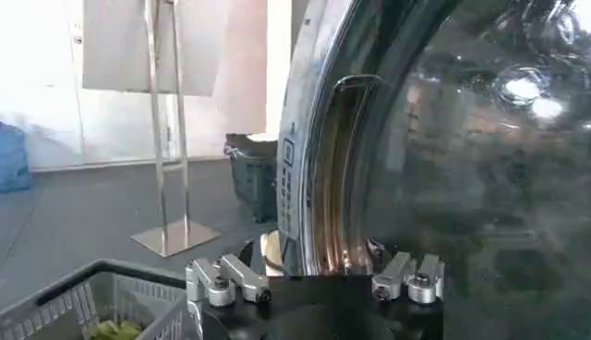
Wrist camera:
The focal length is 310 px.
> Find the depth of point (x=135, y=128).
273.2 cm.
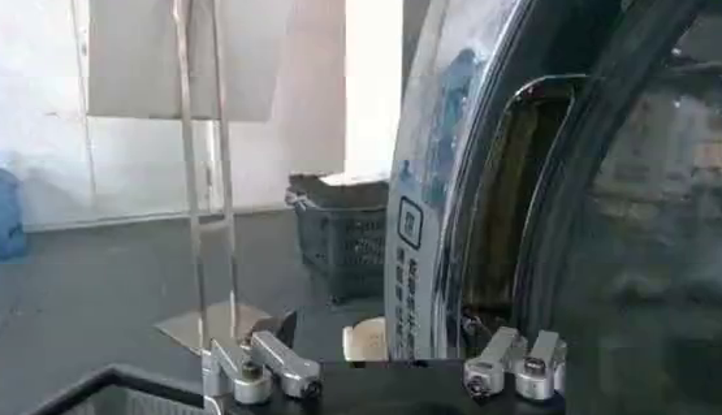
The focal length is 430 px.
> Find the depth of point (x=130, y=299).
155.7 cm.
